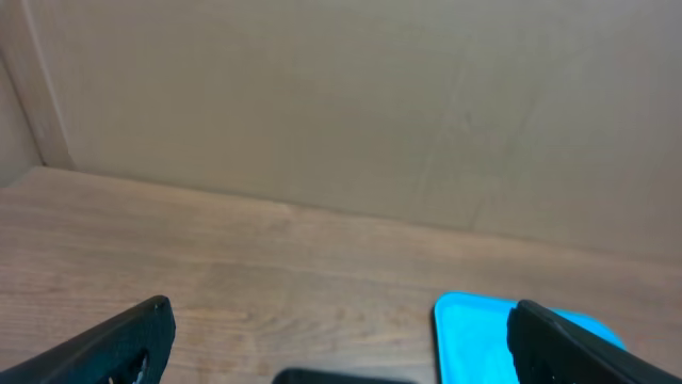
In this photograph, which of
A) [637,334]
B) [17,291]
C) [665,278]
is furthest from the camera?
[665,278]

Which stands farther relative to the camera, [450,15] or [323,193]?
[323,193]

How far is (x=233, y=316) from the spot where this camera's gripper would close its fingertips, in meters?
0.439

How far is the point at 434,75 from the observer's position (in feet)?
1.750

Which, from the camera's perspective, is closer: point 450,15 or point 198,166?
point 450,15

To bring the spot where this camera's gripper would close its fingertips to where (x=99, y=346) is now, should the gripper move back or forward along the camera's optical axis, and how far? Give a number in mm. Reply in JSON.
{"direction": "back", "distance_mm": 28}

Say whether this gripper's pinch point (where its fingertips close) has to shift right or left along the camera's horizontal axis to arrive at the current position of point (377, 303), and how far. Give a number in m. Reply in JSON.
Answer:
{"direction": "right", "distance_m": 0.056}

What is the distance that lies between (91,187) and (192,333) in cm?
37.5

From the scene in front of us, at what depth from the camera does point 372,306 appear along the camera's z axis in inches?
21.11

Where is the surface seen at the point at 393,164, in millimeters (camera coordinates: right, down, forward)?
(92, -51, 629)

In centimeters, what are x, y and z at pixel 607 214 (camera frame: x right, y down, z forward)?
(52.9, 4.4, 68.3)

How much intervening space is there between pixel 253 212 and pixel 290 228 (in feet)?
0.262

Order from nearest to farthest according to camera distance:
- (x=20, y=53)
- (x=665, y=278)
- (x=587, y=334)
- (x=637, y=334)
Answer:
(x=587, y=334) → (x=20, y=53) → (x=637, y=334) → (x=665, y=278)

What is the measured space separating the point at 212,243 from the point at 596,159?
685 mm

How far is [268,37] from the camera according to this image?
0.509 metres

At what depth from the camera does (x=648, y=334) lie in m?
0.583

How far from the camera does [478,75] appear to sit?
531 millimetres

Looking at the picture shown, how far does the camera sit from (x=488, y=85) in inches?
21.30

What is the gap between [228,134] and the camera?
603mm

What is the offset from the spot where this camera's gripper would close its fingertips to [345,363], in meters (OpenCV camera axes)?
(0.005, 0.193, 0.364)

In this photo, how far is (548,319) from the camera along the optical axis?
8.0cm

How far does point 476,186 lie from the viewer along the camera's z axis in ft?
2.136

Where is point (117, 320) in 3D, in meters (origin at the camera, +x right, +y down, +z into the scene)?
(-0.050, 0.028, 0.076)

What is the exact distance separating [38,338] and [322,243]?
1.312ft

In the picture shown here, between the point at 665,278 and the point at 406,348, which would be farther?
the point at 665,278

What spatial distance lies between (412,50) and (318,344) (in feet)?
1.451

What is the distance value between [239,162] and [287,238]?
6.48 inches
